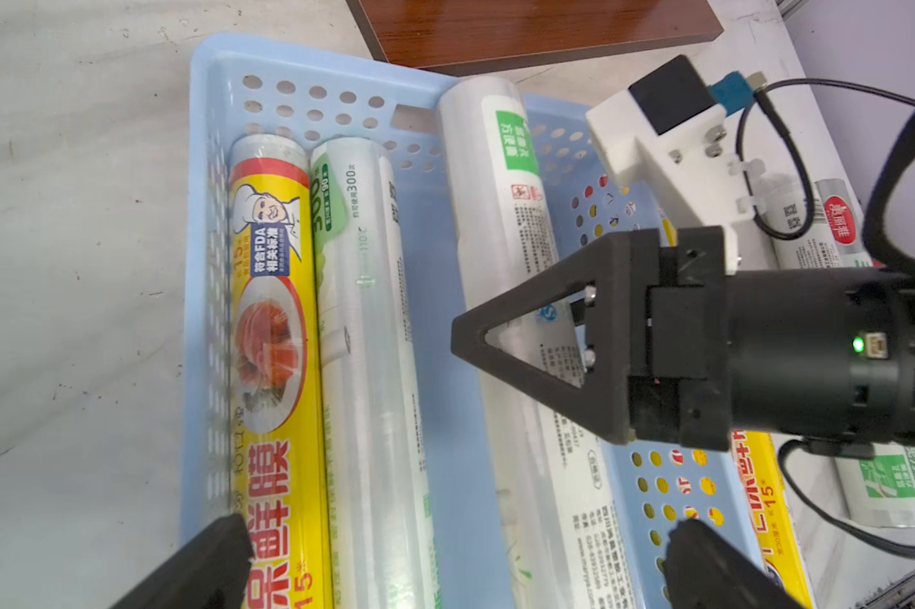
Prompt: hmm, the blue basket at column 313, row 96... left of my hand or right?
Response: left

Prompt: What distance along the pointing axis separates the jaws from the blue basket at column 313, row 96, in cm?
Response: 17.4 cm

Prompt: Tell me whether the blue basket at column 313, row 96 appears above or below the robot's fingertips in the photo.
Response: above

